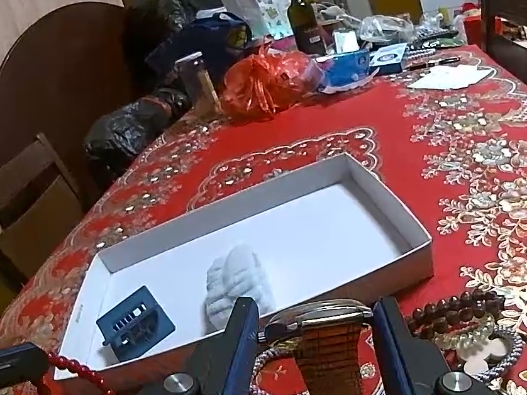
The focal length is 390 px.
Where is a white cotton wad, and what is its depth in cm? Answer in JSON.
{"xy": [236, 275], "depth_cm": 29.8}
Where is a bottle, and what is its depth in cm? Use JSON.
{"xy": [306, 31], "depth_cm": 101.4}
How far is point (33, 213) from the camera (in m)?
0.88
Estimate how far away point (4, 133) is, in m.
0.97
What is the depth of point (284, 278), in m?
0.35
